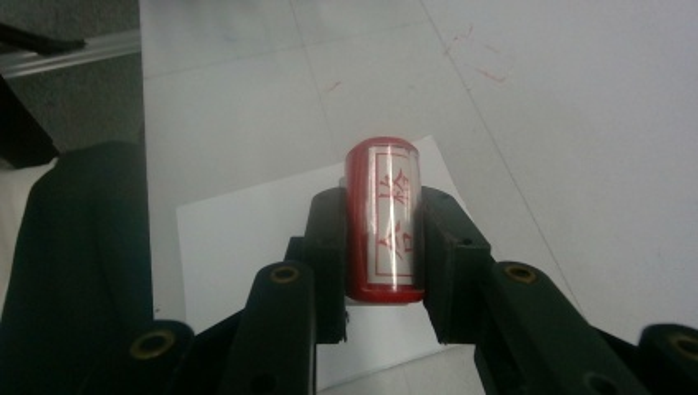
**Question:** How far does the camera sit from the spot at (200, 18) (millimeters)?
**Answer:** 251 mm

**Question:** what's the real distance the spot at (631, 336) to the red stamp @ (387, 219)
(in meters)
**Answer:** 0.155 m

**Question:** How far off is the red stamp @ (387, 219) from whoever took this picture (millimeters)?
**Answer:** 92 mm

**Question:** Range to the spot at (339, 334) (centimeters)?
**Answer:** 7.8 cm

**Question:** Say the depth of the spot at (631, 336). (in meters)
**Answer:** 0.166 m

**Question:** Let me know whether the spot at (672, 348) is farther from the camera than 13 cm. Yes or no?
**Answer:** no

